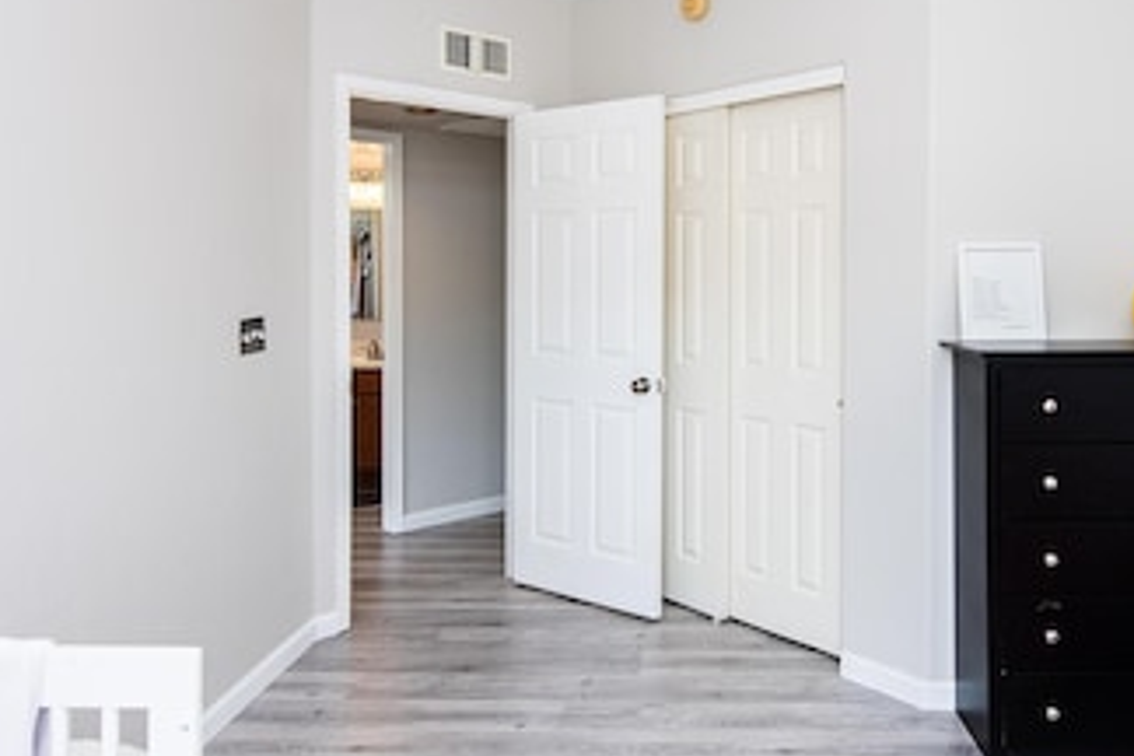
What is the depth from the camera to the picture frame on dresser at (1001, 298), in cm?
286.1
